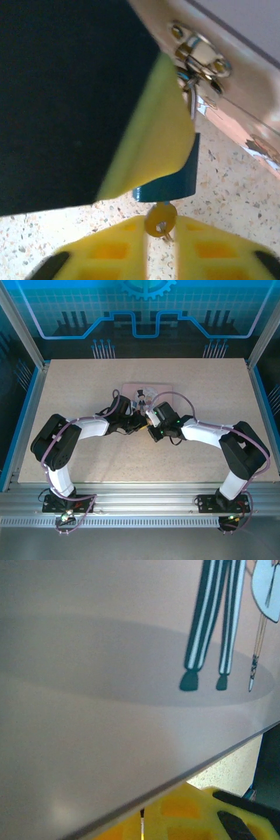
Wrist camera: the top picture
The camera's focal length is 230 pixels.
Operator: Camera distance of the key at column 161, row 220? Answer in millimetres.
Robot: Approx. 93 millimetres
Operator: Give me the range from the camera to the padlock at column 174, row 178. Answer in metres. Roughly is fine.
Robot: Approx. 0.08 metres
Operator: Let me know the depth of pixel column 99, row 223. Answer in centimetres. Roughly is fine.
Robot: Approx. 14 centimetres
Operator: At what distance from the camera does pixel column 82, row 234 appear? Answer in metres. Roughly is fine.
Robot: Approx. 0.14 metres
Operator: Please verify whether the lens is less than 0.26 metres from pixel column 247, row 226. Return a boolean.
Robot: True
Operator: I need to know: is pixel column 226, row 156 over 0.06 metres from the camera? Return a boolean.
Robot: True
